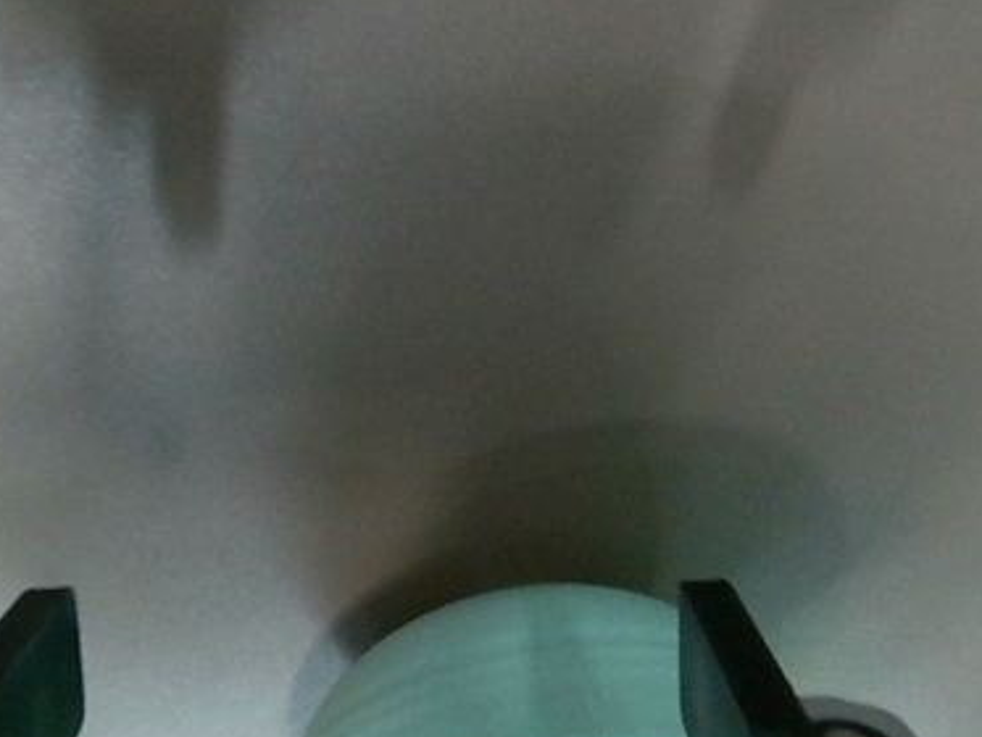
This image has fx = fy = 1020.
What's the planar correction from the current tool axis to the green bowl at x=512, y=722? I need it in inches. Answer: Right by 0.9 in, down by 1.4 in.
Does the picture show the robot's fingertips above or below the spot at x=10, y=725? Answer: Above.
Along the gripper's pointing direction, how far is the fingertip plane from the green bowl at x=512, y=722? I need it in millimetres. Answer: 23 mm.
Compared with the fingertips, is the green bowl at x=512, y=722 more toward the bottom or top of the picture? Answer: Bottom.
